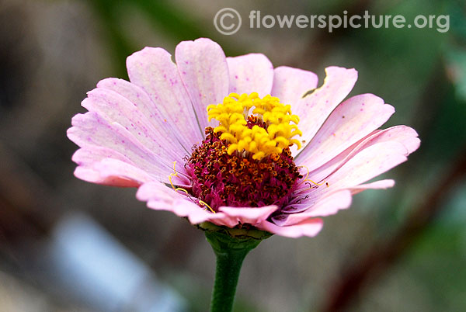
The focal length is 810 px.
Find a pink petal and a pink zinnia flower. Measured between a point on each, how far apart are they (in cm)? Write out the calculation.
Pink petal: pixel (365, 143), depth ≈ 13.6 cm
Pink zinnia flower: pixel (235, 137), depth ≈ 13.8 cm
Gap across the image ≈ 2.2 cm
Depth gap = 13.8 - 13.6 = 0.2 cm
Total distance = √(gap across the image² + depth gap²) = √(2.2² + 0.2²) = 2.2 cm
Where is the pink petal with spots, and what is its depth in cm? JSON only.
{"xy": [117, 143], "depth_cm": 13.2}
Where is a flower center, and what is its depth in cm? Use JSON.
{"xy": [245, 153], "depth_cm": 13.9}
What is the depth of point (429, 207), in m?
0.173
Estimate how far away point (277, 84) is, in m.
0.155
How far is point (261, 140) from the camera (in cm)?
13.6
